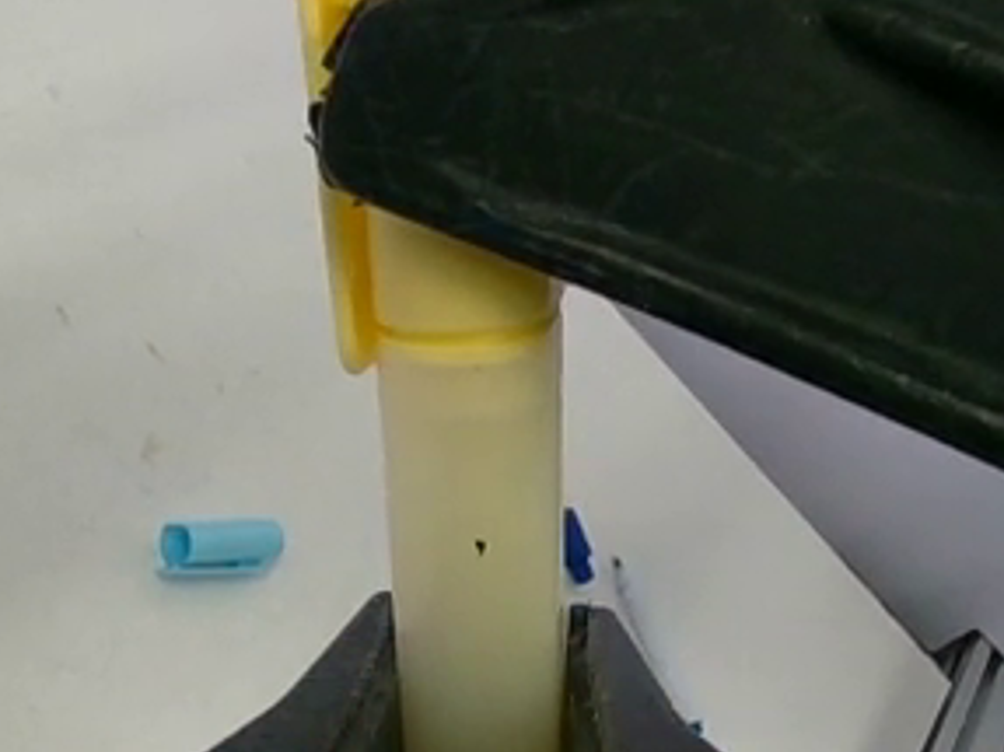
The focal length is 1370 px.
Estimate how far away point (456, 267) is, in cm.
10.1
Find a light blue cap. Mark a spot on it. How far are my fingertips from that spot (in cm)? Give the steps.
Where the fingertips would meet: pixel (500, 630), depth: about 14.9 cm
Light blue cap: pixel (215, 547), depth: about 48.1 cm
Ahead = object depth - fingertip depth = 48.1 - 14.9 = 33.2 cm
Right of the fingertips: about -11.3 cm
Down from the fingertips: about 1.0 cm
Distance = sqrt(ahead^2 + right^2 + down^2) = sqrt(33.2^2 + (-11.3)^2 + 1.0^2) = 35.1 cm
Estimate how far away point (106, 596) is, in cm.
46.6
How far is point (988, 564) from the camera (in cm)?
76.1
